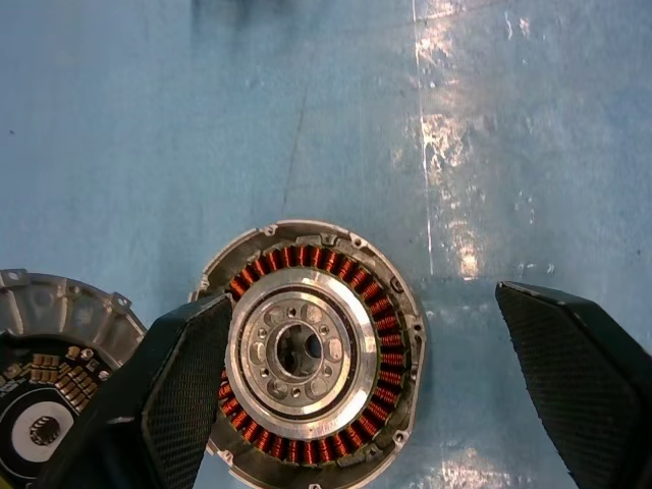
How far apart are the silver hub near column 305, row 352 and the spot at column 511, row 46 in real space, point to point in cm? Leave out the unit.
Answer:
14.2
Is it the spot at column 349, row 164 or the spot at column 299, row 404 that's farther from the camera?
Answer:
spot at column 349, row 164
I'd like the distance from the camera to the silver hub near column 305, row 352. I need it in cm. Leave out the unit.
Answer:
15.0
Depth-wise, which is further back, the spot at column 148, row 22 or the spot at column 413, row 140?
Answer:
spot at column 148, row 22
The spot at column 138, row 279 — depth in cm? Leave out the unit.
Answer:
20.0
From the spot at column 148, row 22, how far is the spot at column 299, row 404 in cm? Leave out the unit.
Answer:
20.6
Depth to the spot at column 511, row 46, please. I need it in cm. Leave out the unit.
Answer:
15.5
